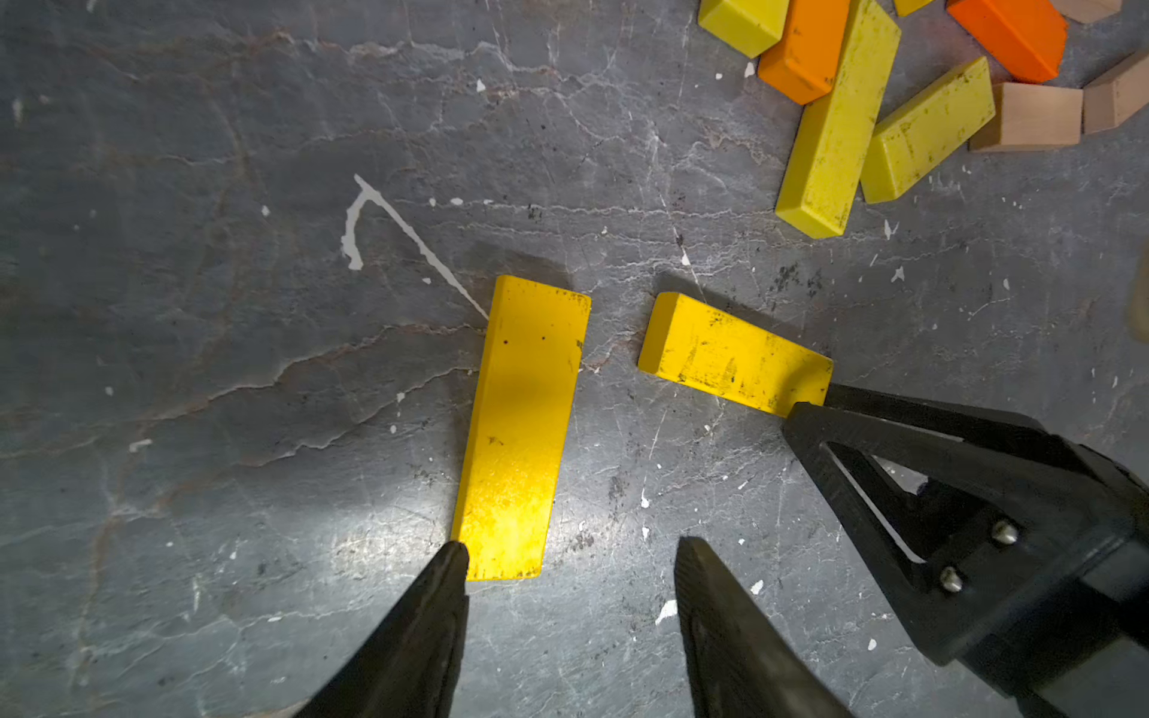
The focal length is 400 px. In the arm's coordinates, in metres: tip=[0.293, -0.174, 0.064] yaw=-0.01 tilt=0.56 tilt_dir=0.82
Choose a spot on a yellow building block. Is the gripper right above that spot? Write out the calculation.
Yellow building block: pixel (835, 130)
Going straight down, the gripper lands at: (528, 504)
Error right in the picture ≈ 0.133 m
Error up in the picture ≈ 0.127 m
Picture right, in the arm's axes = (cos(yaw), sin(yaw)) = (cos(-0.01), sin(-0.01)) = (1.000, -0.010)
Picture up, in the arm's axes = (-sin(yaw), cos(yaw)) = (0.010, 1.000)
Move = error right × picture right + error up × picture up = 0.133 × (1.000, -0.010) + 0.127 × (0.010, 1.000) = (0.134, 0.126) m
New position = tip + move = (0.293, -0.174) + (0.134, 0.126) = (0.427, -0.048) m
Length of the move = √(0.134² + 0.126²) = 0.184 m
Lined up (within 0.02 m)? 0.184 ≥ 0.02, so no
